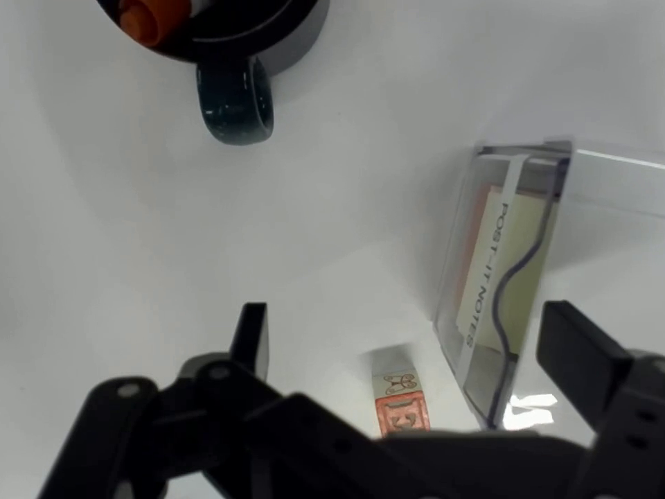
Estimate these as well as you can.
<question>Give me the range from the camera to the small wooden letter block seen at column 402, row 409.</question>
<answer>About 306 mm.</answer>
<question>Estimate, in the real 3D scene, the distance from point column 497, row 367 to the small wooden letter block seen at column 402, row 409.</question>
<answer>approx 122 mm</answer>
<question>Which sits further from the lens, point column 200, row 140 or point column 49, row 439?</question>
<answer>It's point column 49, row 439.</answer>
